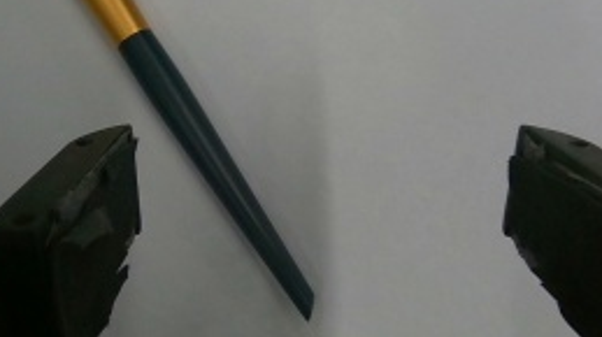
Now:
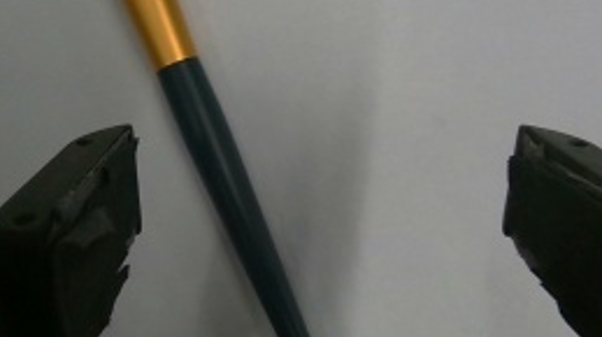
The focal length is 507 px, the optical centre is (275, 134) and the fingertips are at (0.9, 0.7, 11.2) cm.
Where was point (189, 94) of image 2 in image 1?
[153, 66]
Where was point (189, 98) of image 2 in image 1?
[153, 70]
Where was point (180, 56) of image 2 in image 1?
[135, 29]
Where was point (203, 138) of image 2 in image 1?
[176, 111]
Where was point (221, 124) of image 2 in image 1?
[190, 97]
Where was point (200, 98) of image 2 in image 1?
[164, 71]
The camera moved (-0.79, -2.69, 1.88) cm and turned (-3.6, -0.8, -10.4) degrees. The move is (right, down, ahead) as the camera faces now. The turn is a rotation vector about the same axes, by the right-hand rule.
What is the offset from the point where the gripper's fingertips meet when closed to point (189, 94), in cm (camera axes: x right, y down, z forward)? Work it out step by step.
Match in image 1: (153, 66)
Lens distortion: small
Corrected for the turn = (153, 66) rotated by (3.6, 0.8, 10.4) degrees = (176, 13)
Disparity in y = 13 - 94 = -81 px
Pixels from centre = 13 - 134 = -121 px
Depth = (focal length * move down - pixels from centre * move ahead) / disparity = (507 * (-2.69) - (-121) * 1.88) / (-81) = (-1363.83 - (-227.48)) / (-81) = -1136.35 / (-81) = 14.0 cm
Right of the camera = (x - centre x) * depth / focal length = (189 - 275) * 14.0 / 507 = -2.4 cm
Down from the camera = (y - centre y) * depth / focal length = (94 - 134) * 14.0 / 507 = -1.1 cm
Offset = (right, down, depth) - fingertips = (-2.4, -1.1, 14.0) - (0.9, 0.7, 11.2) = (-3.3, -1.8, 2.8) cm
Between the fingers? no
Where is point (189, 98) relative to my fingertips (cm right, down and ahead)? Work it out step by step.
Match in image 1: (153, 70)
Lens distortion: small
Corrected for the turn = (153, 70) rotated by (3.6, 0.8, 10.4) degrees = (176, 17)
Disparity in y = 17 - 98 = -81 px
Pixels from centre = 17 - 134 = -117 px
Depth = (focal length * move down - pixels from centre * move ahead) / disparity = (507 * (-2.69) - (-117) * 1.88) / (-81) = (-1363.83 - (-219.96)) / (-81) = -1143.87 / (-81) = 14.1 cm
Right of the camera = (x - centre x) * depth / focal length = (189 - 275) * 14.1 / 507 = -2.4 cm
Down from the camera = (y - centre y) * depth / focal length = (98 - 134) * 14.1 / 507 = -1.0 cm
Offset = (right, down, depth) - fingertips = (-2.4, -1.0, 14.1) - (0.9, 0.7, 11.2) = (-3.3, -1.7, 2.9) cm
Between the fingers? no
